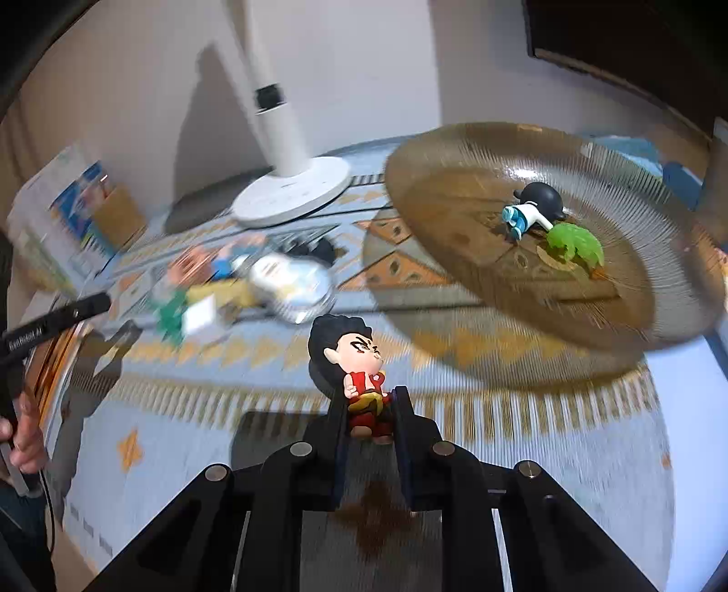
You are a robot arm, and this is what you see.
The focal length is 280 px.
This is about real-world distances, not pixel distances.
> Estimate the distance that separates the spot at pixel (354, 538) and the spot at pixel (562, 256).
~23.9 cm
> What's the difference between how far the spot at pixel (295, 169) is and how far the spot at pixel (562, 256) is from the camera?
~13.4 cm
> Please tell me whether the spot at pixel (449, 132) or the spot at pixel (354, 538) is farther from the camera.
the spot at pixel (449, 132)
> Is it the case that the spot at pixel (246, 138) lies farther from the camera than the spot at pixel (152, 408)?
yes
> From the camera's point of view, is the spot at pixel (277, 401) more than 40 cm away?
no
